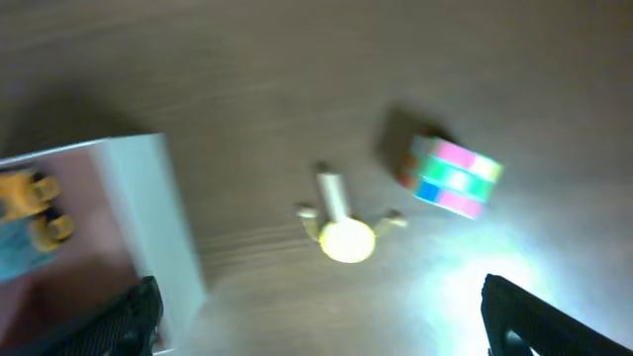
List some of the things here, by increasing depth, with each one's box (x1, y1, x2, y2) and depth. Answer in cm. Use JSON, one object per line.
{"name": "white box", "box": [0, 134, 207, 352], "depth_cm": 24.9}
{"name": "colorful puzzle cube", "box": [401, 136, 502, 219], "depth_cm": 28.8}

